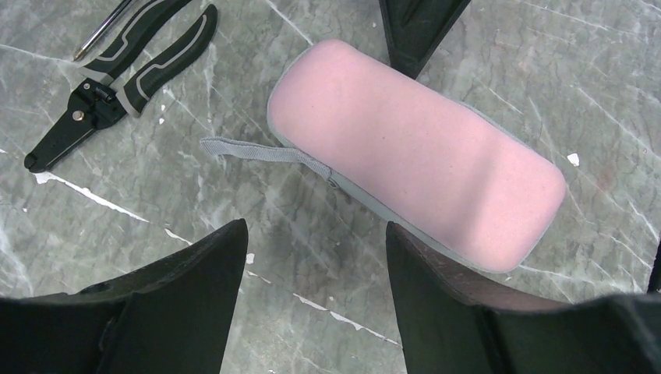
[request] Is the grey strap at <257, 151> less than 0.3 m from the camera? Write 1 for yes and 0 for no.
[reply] 1
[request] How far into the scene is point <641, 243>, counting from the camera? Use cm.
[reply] About 23 cm.
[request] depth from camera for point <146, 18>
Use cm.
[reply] About 26 cm.
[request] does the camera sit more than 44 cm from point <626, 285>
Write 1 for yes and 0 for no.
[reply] 0
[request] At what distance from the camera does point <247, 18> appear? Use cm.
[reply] About 27 cm.
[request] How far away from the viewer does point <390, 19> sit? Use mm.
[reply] About 195 mm.
